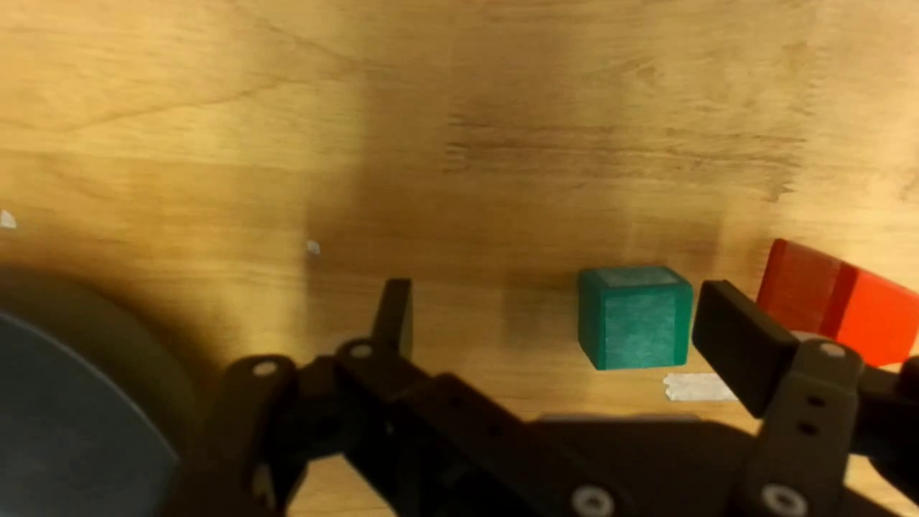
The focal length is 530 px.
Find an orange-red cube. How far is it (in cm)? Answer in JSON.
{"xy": [879, 309], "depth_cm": 17.5}
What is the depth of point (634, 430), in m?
0.09
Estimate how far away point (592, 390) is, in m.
0.22
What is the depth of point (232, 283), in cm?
19.7
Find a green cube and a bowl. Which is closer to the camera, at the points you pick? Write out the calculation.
Green cube: at (639, 319), depth ≈ 18.4 cm
Bowl: at (72, 431), depth ≈ 20.5 cm
Comparison: 18.4 < 20.5
Closer: green cube
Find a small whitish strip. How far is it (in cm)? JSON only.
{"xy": [696, 386], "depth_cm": 22.4}
